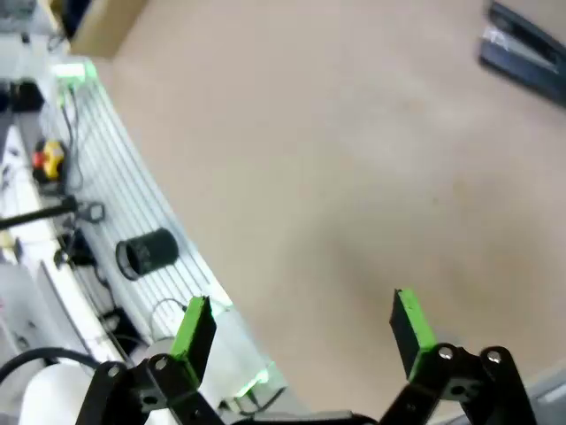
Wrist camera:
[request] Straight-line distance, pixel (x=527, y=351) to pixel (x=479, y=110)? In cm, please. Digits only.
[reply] 23.2
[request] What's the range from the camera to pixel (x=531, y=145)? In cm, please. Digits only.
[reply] 20.3
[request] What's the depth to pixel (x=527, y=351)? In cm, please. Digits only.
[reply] 22.9
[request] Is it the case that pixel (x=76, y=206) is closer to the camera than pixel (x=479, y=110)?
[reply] Nope
